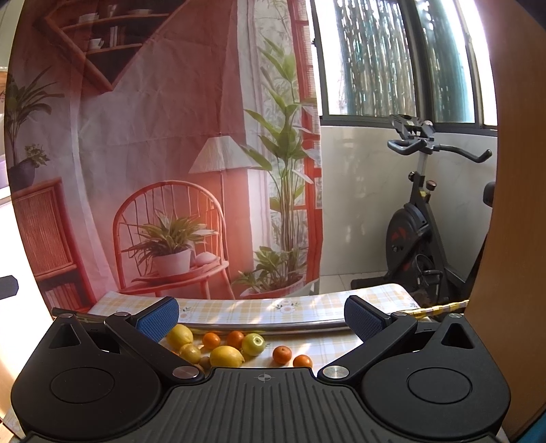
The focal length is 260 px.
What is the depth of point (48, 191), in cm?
56.6
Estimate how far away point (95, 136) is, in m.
0.611
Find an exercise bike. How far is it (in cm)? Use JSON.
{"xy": [420, 222], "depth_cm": 105.7}
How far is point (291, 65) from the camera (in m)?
0.885
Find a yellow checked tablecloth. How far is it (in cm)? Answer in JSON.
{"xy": [307, 308], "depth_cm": 62.0}
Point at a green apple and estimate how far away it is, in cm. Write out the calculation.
Pixel: (253, 343)
Opposite edges: (243, 339), (263, 351)
Size in the image = sqrt((263 - 243)^2 + (351 - 339)^2) = 23 px
Physical size ≈ 4.5 cm
Depth = focal length * physical size / size in the image = 260 * 4.5 / 23 = 50.9 cm
